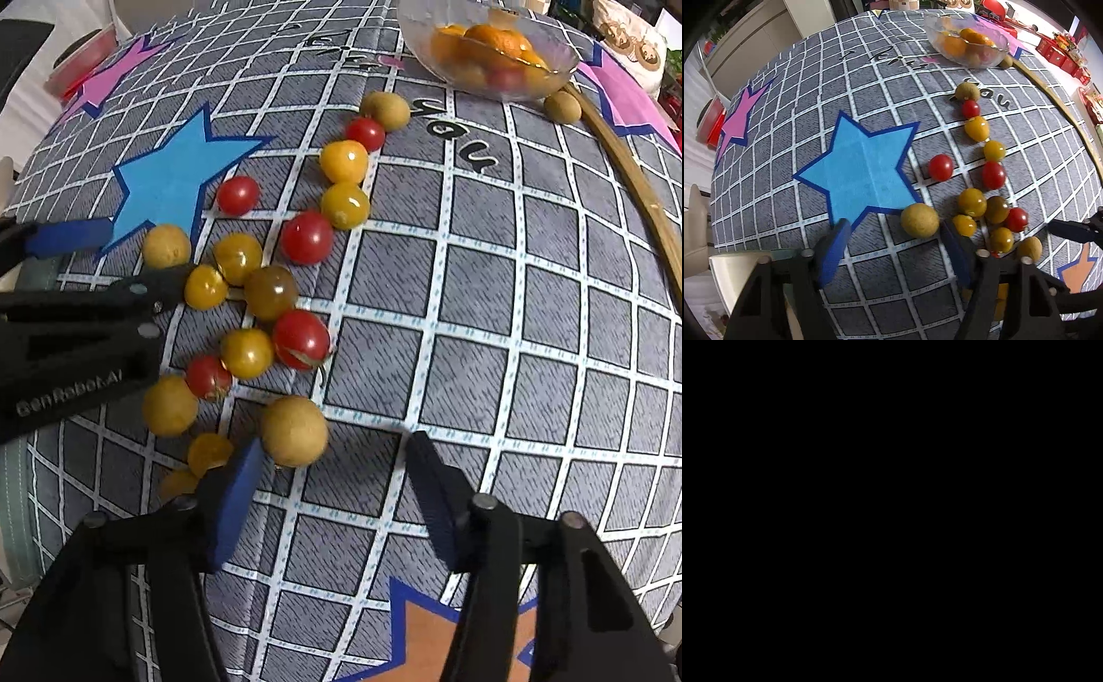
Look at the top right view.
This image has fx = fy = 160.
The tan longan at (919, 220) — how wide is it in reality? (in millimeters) Around 26 millimeters across.
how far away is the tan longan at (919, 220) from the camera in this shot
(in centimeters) The depth is 10.0 centimeters.
